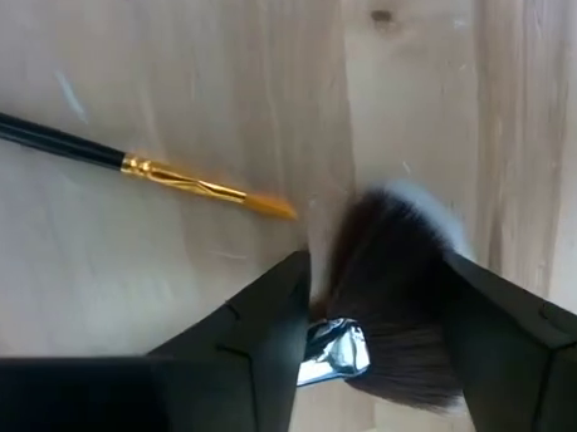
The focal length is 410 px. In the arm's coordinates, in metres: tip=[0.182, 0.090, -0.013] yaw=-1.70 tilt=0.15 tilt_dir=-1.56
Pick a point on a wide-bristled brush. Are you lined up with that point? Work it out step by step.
Wide-bristled brush: at (399, 230)
Spot straight below the gripper: (378, 273)
Error right in the image ~ 0.004 m
Error up in the image ~ 0.013 m
Image right, in the arm's axes = (cos(yaw), sin(yaw)) = (cos(-1.70), sin(-1.70)) = (-0.129, -0.992)
Image up, in the arm's axes = (-sin(yaw), cos(yaw)) = (0.992, -0.129)
Move = error right * image right + error up * image up = 0.004 * (-0.129, -0.992) + 0.013 * (0.992, -0.129) = (0.012, -0.006) m
Goal = tip + move = (0.182, 0.090) + (0.012, -0.006) = (0.194, 0.084) m
Distance to move = sqrt(0.012**2 + (-0.006)**2) = 0.013 m
Lined up (within 0.02 m)? 0.013 < 0.02, so yes
